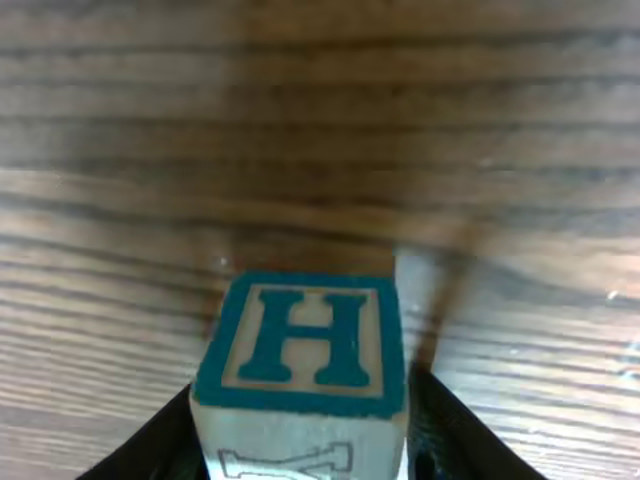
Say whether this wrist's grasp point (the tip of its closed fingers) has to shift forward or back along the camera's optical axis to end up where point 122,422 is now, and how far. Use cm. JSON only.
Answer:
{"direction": "forward", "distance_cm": 1.8}

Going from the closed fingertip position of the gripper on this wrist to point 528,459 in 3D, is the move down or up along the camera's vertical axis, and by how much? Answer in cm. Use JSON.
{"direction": "down", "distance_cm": 2.0}

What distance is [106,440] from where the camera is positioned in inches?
4.71

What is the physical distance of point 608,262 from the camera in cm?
7.4

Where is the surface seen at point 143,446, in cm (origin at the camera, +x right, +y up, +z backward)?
(-2.5, -2.9, -6.0)

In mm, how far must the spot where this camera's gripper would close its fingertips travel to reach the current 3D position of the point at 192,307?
31

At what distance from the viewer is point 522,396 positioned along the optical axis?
95 millimetres

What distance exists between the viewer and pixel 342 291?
0.248 ft

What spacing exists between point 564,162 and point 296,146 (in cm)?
4.0

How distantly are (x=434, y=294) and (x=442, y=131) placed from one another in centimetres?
3.1

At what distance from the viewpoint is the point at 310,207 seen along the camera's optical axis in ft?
0.24

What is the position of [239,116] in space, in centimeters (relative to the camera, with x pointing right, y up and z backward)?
(-1.2, 1.9, -6.5)

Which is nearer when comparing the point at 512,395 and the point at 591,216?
the point at 591,216

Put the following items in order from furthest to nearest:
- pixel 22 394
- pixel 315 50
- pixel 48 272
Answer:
pixel 22 394 → pixel 48 272 → pixel 315 50

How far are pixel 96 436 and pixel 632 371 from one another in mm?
132

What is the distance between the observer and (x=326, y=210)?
2.86 inches

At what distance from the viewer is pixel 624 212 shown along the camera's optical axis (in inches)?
2.71

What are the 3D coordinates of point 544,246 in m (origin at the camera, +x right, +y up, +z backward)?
(0.038, -0.001, -0.073)

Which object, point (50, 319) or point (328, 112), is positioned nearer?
point (328, 112)

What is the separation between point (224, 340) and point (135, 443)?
0.062ft

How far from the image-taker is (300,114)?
0.209ft

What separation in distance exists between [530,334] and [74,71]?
9.1 centimetres

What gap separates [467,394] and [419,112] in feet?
0.21

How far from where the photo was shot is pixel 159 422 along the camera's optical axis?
0.219ft

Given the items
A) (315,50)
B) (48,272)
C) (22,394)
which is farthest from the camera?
(22,394)

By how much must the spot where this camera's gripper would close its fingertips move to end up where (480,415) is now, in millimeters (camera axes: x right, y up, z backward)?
(40, -6, -4)

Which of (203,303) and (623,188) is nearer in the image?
(623,188)
